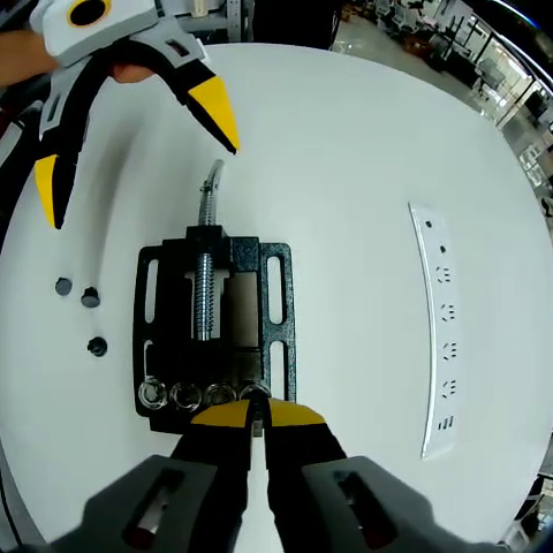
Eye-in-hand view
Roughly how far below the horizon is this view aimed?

about 74°

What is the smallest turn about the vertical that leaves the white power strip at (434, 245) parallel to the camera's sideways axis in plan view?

about 87°

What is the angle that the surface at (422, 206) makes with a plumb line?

about 90°

